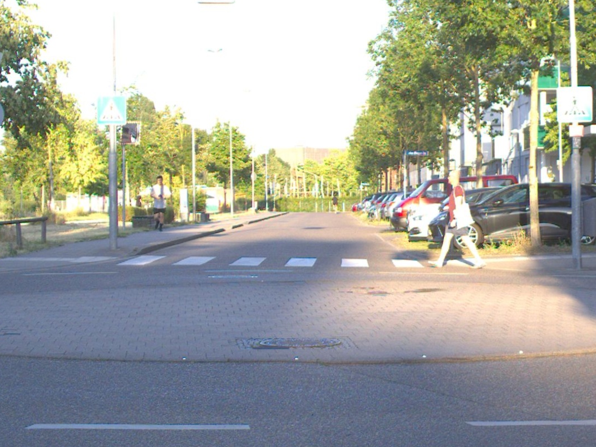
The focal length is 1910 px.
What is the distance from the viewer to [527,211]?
4321cm

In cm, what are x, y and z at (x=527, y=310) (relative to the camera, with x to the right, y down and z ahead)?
(270, 102, 2243)

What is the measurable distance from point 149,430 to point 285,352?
497cm

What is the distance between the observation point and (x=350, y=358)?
1718 centimetres

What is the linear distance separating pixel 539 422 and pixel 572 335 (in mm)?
6314

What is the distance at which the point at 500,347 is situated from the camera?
1827cm

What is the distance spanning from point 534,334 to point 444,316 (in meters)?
2.13

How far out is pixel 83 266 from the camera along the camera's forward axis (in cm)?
3345

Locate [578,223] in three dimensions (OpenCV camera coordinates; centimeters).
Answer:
(639, 0, 4323)

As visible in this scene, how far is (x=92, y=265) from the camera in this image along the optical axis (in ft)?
110

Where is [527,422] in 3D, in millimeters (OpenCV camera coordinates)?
(1616, 1386, 13345)

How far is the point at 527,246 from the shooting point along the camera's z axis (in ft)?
129

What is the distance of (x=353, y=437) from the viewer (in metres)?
12.4

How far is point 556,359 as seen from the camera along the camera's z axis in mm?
17475

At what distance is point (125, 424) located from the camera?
13132mm
